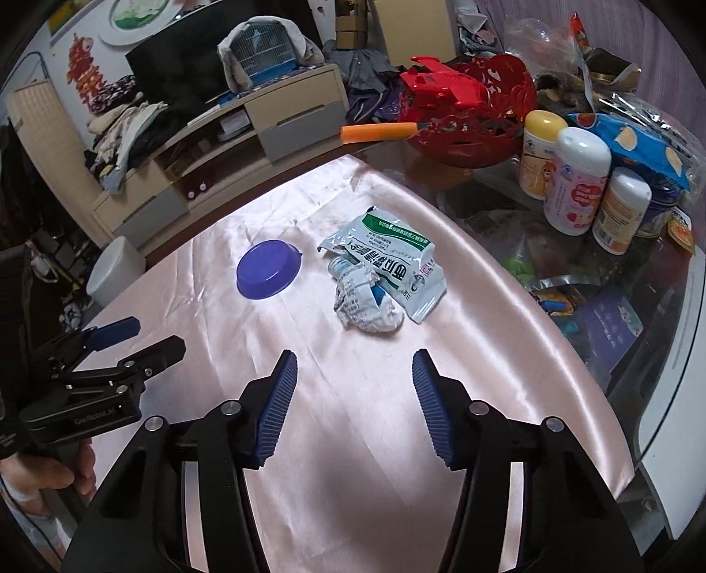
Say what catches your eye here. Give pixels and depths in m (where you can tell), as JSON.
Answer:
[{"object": "blue snack bag", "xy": [636, 146]}, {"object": "crumpled paper wad", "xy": [368, 303], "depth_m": 0.188}, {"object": "flattened green-and-white packet", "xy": [392, 255], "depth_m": 0.218}]

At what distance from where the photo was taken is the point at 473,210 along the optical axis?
1.140ft

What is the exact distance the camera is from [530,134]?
20.3cm

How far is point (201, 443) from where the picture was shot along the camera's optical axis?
58 mm

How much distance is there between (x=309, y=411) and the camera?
0.18m

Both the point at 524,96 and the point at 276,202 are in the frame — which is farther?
the point at 276,202

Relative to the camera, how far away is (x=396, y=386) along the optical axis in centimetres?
17.9

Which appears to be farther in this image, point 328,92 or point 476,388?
point 328,92

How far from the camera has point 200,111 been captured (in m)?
1.02

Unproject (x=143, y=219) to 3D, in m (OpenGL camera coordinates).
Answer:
(-1.110, 0.371, -1.091)

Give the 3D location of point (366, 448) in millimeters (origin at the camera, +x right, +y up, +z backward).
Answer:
(9, -105, -158)

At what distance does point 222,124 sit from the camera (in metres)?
1.03

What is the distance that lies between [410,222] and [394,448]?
195mm

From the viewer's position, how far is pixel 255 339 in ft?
0.76

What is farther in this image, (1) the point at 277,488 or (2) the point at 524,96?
(2) the point at 524,96

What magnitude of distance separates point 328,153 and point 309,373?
1.38 metres

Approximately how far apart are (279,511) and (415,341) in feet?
0.54

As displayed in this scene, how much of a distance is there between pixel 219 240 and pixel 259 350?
205mm
